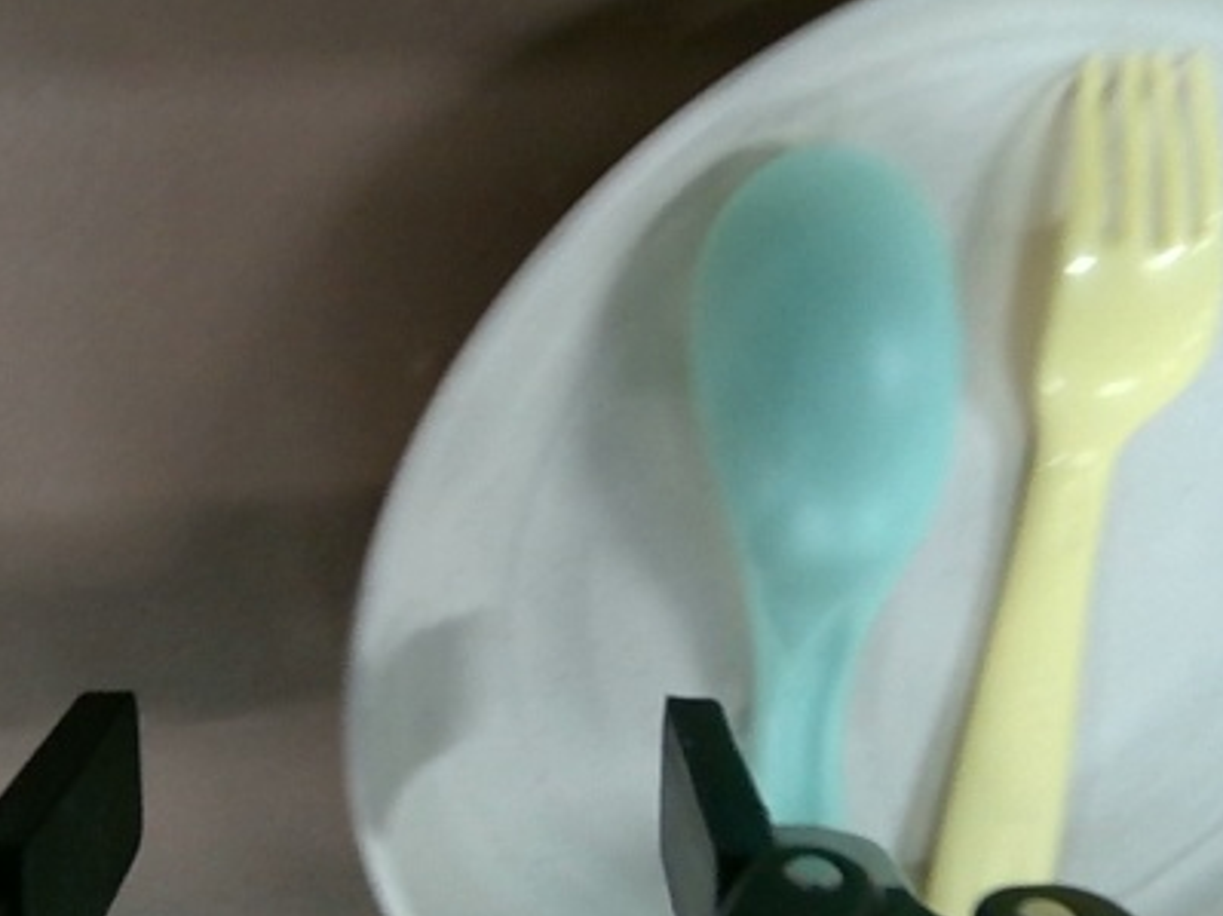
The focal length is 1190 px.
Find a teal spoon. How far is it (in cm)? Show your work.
Position in the image: (826, 304)
Edge pixels: (718, 485), (942, 485)
Apparent span = 942 - 718 = 224 px
Real span: about 2.9 cm
Depth = focal length * real span / apparent span = 1190 * 2.9 / 224 = 15.4 cm
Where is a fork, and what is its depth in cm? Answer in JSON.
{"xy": [1141, 258], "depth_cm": 16.2}
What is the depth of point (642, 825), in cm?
18.9
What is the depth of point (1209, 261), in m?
0.163
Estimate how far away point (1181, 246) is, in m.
0.162
